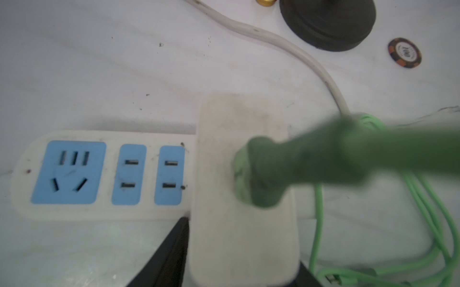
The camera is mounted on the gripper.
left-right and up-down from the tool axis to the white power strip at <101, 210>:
left 7.1 centimetres, up 1.2 centimetres
